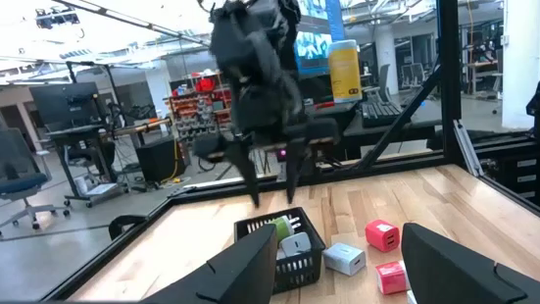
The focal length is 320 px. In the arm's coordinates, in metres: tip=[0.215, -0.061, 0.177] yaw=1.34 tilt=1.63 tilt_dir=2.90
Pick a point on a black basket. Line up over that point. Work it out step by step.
Black basket: at (297, 270)
Where the gripper would land: below the image
Offset right in the image: about -0.055 m
Offset up in the image: about 0.244 m
Image right, in the arm's axes = (cos(yaw), sin(yaw)) = (cos(1.34), sin(1.34)) = (0.229, 0.973)
Image up, in the arm's axes = (-sin(yaw), cos(yaw)) = (-0.973, 0.229)
Move = offset right * image right + offset up * image up = -0.055 * (0.229, 0.973) + 0.244 * (-0.973, 0.229) = (-0.250, 0.002) m
New position = tip + move = (0.215, -0.061) + (-0.250, 0.002) = (-0.035, -0.059) m
Distance to move = sqrt((-0.250)^2 + 0.002^2) = 0.250 m
Lined up before moving (within 0.02 m)? 0.250 >= 0.02, so no
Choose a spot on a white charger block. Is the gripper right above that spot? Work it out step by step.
White charger block: at (345, 258)
Where the gripper would land: below the image
Offset right in the image: about 0.005 m
Offset up in the image: about 0.270 m
Image right, in the arm's axes = (cos(yaw), sin(yaw)) = (cos(1.34), sin(1.34)) = (0.229, 0.973)
Image up, in the arm's axes = (-sin(yaw), cos(yaw)) = (-0.973, 0.229)
Move = offset right * image right + offset up * image up = 0.005 * (0.229, 0.973) + 0.270 * (-0.973, 0.229) = (-0.262, 0.067) m
New position = tip + move = (0.215, -0.061) + (-0.262, 0.067) = (-0.047, 0.006) m
Distance to move = sqrt((-0.262)^2 + 0.067^2) = 0.270 m
Lined up (within 0.02 m)? 0.270 >= 0.02, so no
